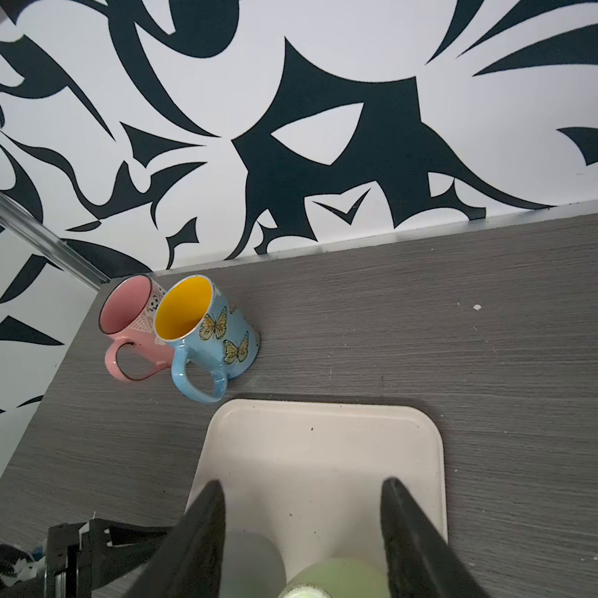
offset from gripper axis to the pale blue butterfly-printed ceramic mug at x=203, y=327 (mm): left 117, down 100
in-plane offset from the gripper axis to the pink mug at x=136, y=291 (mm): left 237, down 106
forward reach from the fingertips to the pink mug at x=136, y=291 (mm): 352
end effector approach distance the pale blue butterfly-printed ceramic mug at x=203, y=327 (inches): 10
